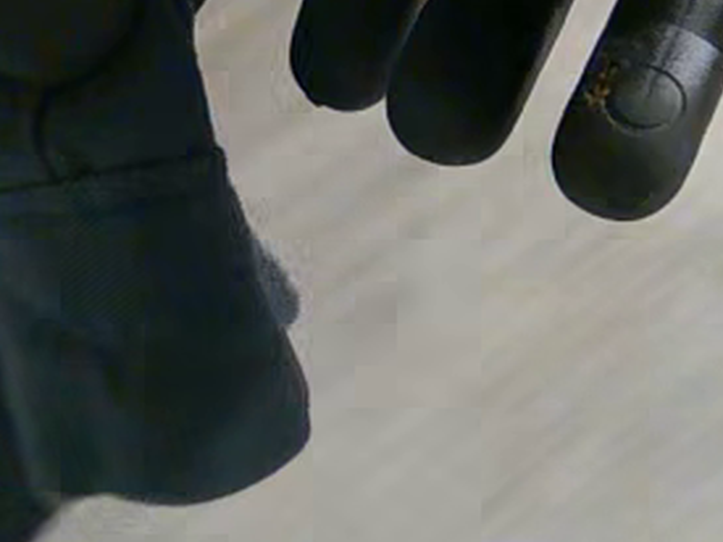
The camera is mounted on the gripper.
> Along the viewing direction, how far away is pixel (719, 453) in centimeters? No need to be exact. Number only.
50
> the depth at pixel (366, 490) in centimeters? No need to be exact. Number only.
50
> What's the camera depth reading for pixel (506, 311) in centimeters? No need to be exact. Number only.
48
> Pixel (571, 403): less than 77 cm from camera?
yes
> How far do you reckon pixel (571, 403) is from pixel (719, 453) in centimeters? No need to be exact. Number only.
7
